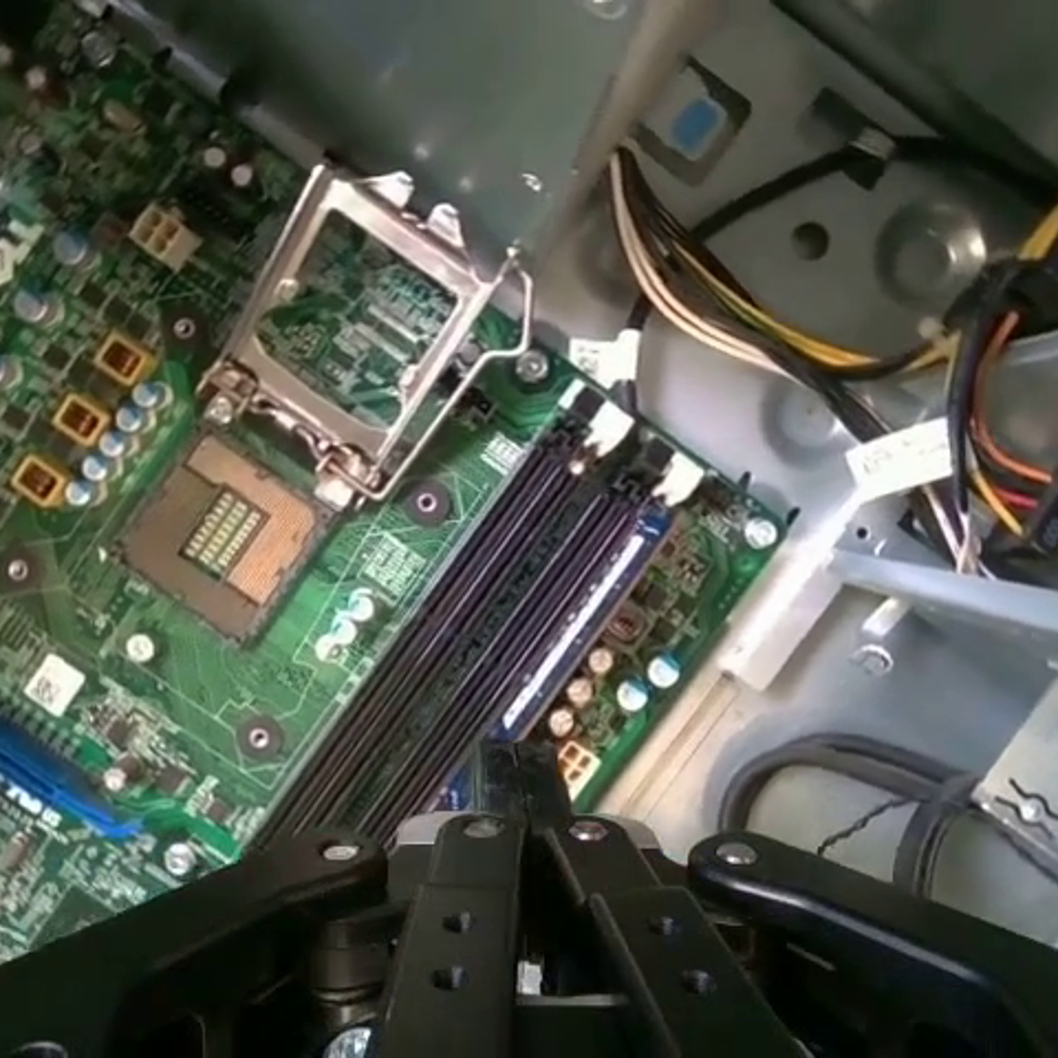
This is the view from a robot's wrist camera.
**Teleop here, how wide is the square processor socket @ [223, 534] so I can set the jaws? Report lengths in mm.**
Approximately 40 mm

